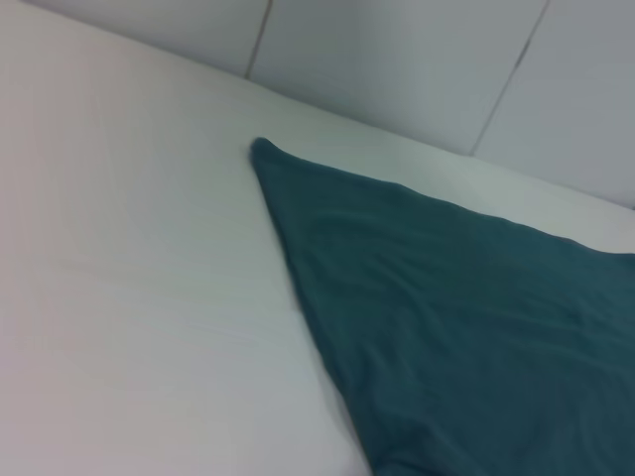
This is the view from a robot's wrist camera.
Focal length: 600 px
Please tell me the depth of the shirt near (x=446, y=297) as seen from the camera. 48.5 centimetres.
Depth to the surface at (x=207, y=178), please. 52.0 centimetres.
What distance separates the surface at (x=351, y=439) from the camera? 30.0 centimetres.
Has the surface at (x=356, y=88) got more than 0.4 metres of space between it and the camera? Yes.
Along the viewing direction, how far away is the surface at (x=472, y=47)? 92.6 centimetres.
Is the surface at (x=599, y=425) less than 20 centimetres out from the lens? No.
